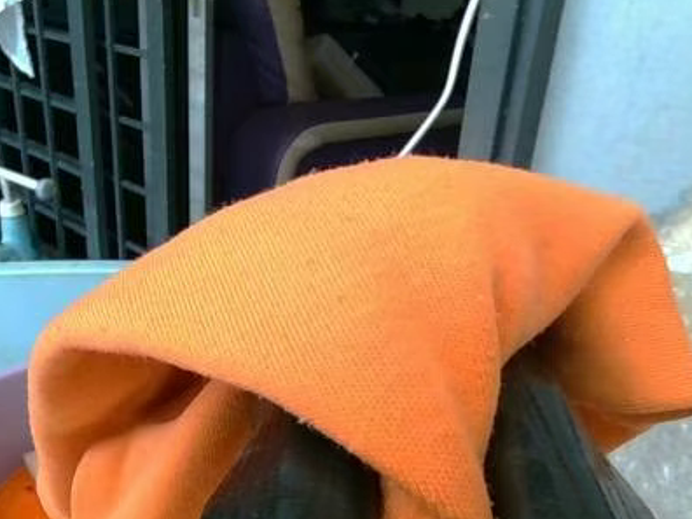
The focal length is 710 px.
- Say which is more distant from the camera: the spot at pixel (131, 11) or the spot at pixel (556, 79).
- The spot at pixel (131, 11).
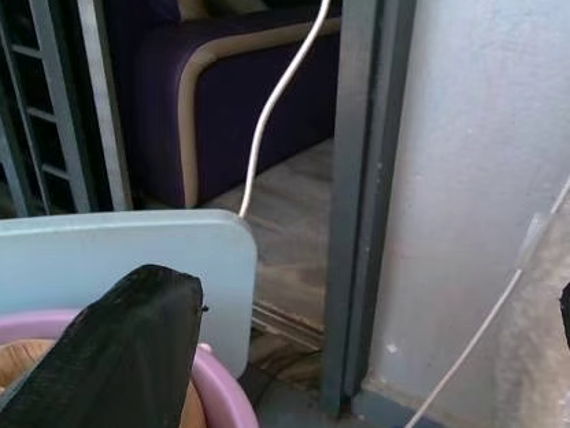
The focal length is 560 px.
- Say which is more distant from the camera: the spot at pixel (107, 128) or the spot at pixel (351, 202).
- The spot at pixel (107, 128).
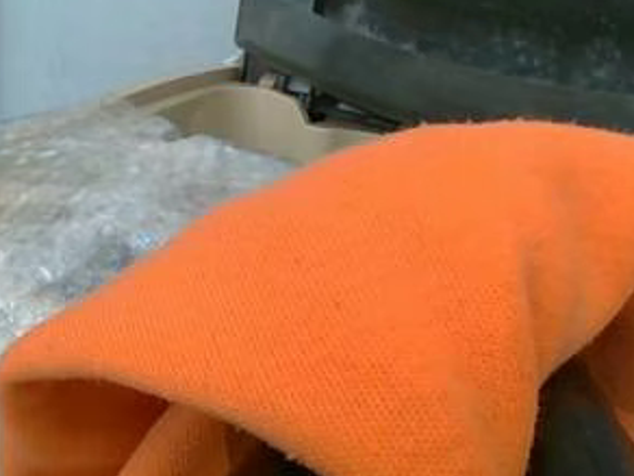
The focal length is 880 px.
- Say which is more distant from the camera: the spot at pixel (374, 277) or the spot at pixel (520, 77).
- The spot at pixel (520, 77).
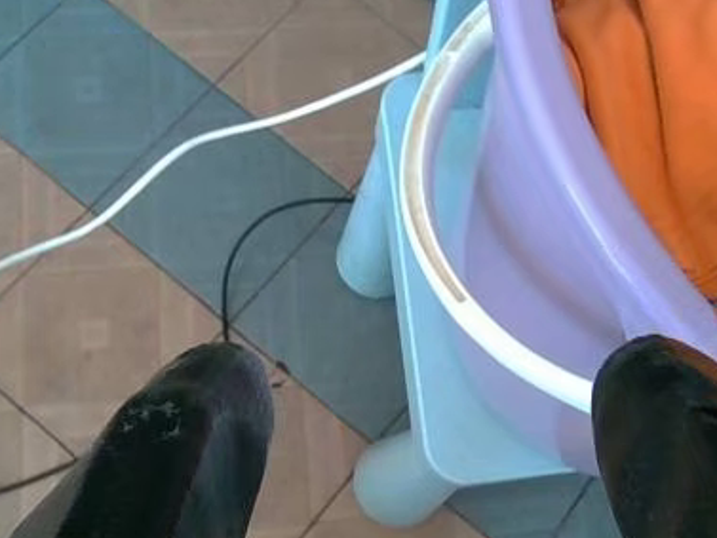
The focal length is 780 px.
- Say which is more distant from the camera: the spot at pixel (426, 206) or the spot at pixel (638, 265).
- The spot at pixel (426, 206).
